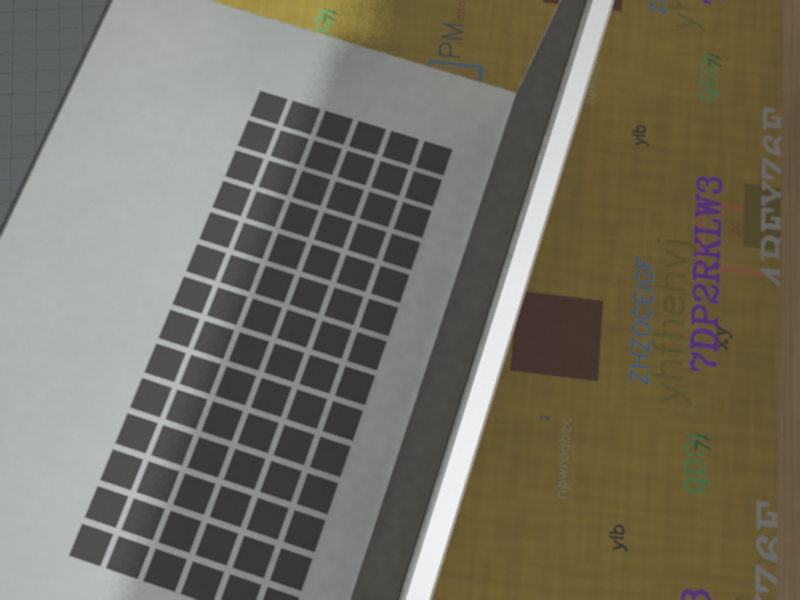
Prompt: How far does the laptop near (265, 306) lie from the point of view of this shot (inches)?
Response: 21.7 inches

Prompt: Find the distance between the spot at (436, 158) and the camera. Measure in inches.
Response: 22.8 inches

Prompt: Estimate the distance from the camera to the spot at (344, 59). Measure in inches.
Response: 23.5 inches

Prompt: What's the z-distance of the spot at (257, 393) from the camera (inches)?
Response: 21.1 inches

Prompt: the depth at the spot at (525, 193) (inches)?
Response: 13.7 inches

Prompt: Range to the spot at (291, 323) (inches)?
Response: 21.6 inches

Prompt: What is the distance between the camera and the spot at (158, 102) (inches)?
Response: 23.1 inches

